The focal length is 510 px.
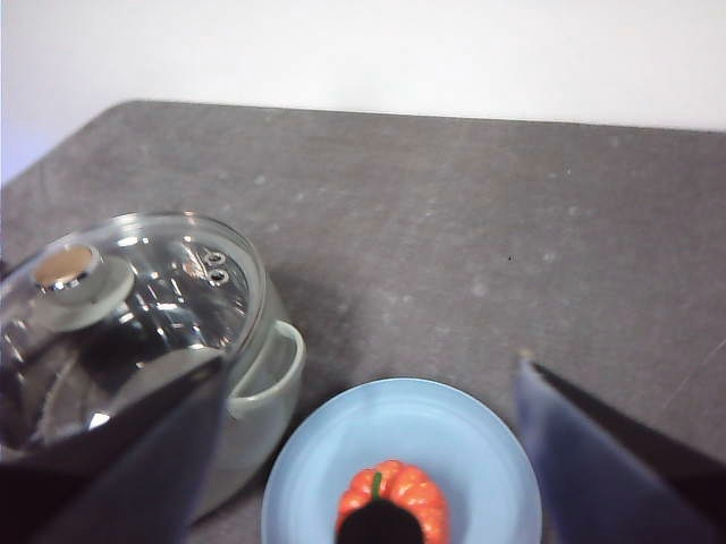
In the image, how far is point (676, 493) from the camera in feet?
0.237

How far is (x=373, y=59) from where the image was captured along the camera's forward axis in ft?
2.498

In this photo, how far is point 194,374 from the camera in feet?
0.369

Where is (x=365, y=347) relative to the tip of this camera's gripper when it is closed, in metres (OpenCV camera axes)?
(-0.006, 0.050, 0.367)

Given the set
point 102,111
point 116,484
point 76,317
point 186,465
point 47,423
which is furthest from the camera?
point 102,111

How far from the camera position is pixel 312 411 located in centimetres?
45.8

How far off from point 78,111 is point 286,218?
2.237 feet

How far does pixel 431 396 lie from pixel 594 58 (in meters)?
0.496

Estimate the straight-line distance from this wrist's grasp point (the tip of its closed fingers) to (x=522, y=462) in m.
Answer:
0.299

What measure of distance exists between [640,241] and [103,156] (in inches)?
31.29

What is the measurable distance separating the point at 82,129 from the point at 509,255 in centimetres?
79.9

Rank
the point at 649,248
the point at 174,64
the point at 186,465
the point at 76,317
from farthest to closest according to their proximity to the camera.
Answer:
1. the point at 174,64
2. the point at 649,248
3. the point at 76,317
4. the point at 186,465

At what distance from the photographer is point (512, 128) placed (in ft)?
2.410

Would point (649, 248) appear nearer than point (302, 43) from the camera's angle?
Yes

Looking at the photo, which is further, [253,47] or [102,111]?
[102,111]

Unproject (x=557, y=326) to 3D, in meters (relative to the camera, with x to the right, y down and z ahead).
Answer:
(0.176, 0.054, 0.487)

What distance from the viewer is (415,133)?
0.763 meters

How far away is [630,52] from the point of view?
0.636 m

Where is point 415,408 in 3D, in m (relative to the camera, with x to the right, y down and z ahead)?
(0.037, 0.118, 0.438)

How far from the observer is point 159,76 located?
924 mm

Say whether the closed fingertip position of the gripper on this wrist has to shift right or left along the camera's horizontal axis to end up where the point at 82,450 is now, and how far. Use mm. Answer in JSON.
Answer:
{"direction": "left", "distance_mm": 46}

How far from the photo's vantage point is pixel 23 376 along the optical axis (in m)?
0.415

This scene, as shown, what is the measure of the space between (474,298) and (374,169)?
0.888 feet

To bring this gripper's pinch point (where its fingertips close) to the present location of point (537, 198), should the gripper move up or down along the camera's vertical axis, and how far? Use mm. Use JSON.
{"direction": "up", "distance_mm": 113}

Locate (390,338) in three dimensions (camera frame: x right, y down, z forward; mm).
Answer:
(18, 67, 504)

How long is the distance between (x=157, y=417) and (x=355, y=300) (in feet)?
1.483
